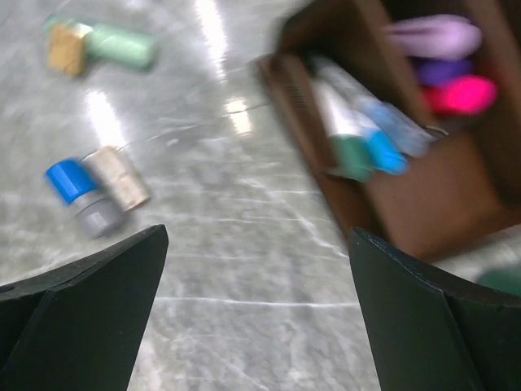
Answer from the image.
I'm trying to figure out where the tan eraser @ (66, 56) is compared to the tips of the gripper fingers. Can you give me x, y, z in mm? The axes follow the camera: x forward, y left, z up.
(101, 153, 127)

